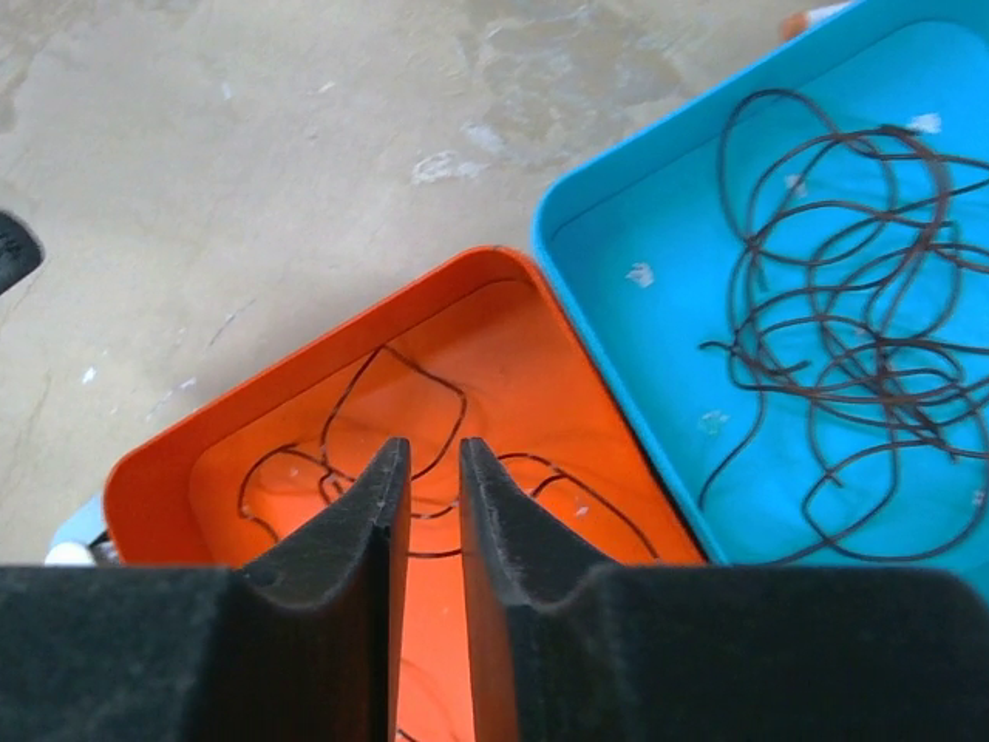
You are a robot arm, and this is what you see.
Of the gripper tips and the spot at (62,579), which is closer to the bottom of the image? the spot at (62,579)
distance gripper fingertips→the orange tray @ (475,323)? 5.4 inches
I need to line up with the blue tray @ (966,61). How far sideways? 7.8 inches to the right
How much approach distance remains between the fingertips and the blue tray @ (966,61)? 6.5 inches
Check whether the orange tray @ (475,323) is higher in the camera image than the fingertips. yes
